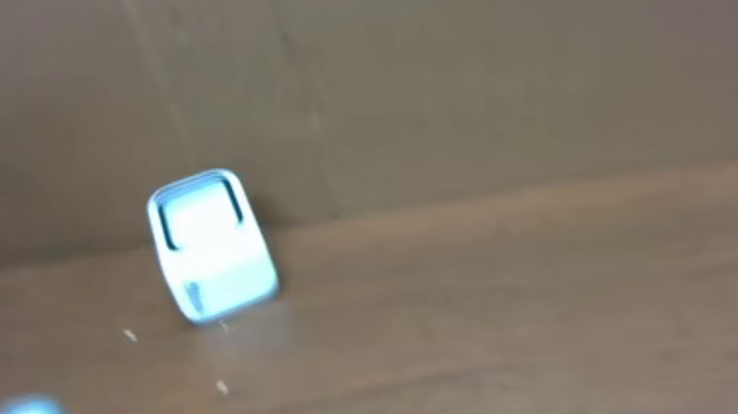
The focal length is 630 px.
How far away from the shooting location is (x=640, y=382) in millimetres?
381

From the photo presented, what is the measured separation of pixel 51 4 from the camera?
0.614 metres

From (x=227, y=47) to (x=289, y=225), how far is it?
0.193 metres

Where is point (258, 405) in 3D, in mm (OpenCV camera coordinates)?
(-80, 144, 450)

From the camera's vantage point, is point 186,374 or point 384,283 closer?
point 186,374

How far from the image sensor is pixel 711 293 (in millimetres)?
433

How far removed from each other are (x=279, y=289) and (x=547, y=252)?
24.3 centimetres

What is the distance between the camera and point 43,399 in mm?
521

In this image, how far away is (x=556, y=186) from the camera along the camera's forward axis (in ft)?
2.036

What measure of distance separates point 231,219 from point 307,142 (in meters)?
0.125

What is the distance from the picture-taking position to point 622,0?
0.539 m

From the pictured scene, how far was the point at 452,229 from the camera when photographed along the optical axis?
0.599 meters

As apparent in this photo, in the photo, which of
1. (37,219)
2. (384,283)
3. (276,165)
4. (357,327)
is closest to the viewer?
(357,327)

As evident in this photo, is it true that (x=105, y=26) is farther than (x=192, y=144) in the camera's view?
No

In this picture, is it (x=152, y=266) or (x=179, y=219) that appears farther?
(x=152, y=266)

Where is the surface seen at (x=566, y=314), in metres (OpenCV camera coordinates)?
(0.146, 0.079, 0.453)

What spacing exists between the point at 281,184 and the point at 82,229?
258mm

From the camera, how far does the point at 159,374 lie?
1.682 ft

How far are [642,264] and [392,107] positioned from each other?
0.273 meters

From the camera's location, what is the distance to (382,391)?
16.93 inches

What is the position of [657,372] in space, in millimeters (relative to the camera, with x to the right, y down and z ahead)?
(183, 105, 383)

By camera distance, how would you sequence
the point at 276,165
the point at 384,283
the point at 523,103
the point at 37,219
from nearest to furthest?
1. the point at 384,283
2. the point at 523,103
3. the point at 276,165
4. the point at 37,219

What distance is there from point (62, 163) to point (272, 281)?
307 millimetres
